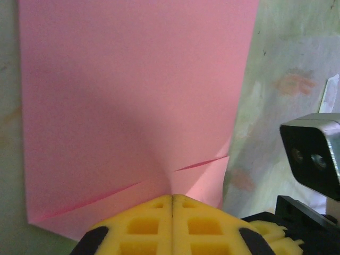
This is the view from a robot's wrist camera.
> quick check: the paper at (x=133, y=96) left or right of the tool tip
Left, as far as I can tell.
